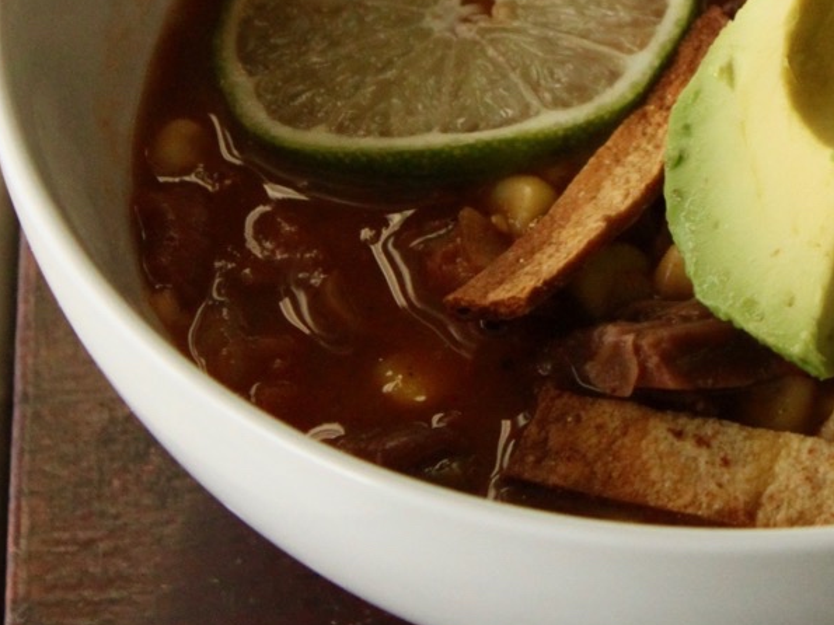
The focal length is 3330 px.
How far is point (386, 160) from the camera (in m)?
0.34
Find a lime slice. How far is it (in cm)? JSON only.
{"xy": [457, 9], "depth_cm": 36.1}
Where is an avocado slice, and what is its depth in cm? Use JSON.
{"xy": [816, 105], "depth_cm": 31.7}
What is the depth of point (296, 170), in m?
0.35
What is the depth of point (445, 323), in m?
0.34
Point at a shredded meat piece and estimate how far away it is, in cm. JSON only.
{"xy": [667, 353], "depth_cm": 31.8}
